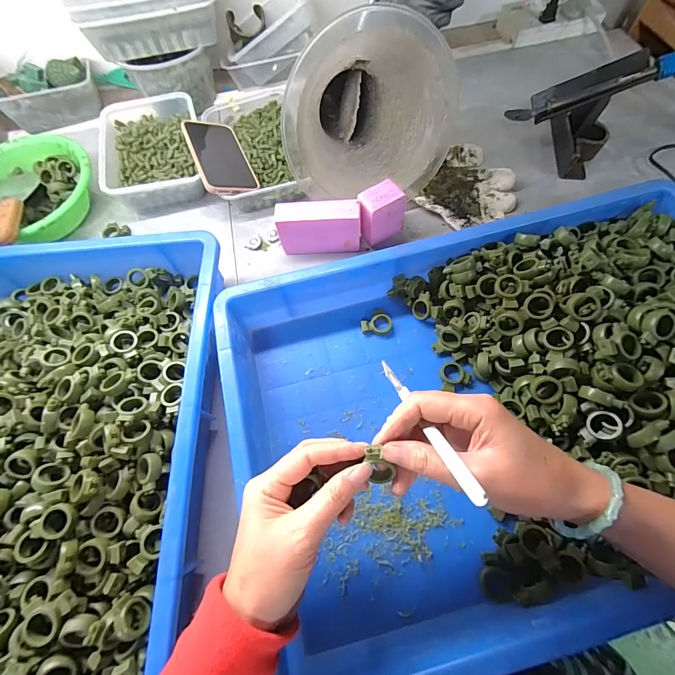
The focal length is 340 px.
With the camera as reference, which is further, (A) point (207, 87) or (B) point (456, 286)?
(A) point (207, 87)

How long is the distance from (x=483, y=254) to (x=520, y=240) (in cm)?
4.5

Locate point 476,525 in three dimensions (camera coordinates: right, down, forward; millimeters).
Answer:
(138, 186, 340)

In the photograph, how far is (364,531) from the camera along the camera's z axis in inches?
13.40

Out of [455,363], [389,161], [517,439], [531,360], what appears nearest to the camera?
[517,439]

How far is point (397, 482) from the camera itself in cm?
25.2

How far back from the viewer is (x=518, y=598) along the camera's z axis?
292 mm

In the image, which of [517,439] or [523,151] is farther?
[523,151]

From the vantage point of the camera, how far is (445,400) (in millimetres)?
237

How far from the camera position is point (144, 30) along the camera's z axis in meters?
0.519

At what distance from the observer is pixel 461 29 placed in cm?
72.5

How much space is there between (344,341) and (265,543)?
24.9cm

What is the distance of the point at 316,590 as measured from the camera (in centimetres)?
32.3

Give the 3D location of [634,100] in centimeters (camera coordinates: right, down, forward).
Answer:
(51.9, -41.4, 59.8)

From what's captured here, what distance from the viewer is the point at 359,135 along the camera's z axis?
545 mm

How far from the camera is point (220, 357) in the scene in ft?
1.151

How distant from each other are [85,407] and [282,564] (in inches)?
10.16

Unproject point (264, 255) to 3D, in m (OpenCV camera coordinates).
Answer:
(-0.107, -0.119, 0.497)

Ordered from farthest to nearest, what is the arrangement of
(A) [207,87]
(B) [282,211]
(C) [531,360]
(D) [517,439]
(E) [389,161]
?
1. (A) [207,87]
2. (E) [389,161]
3. (B) [282,211]
4. (C) [531,360]
5. (D) [517,439]

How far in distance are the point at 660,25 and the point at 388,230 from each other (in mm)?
761

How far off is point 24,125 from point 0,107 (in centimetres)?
3.5

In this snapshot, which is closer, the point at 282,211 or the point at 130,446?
the point at 130,446

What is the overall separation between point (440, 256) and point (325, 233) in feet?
0.503
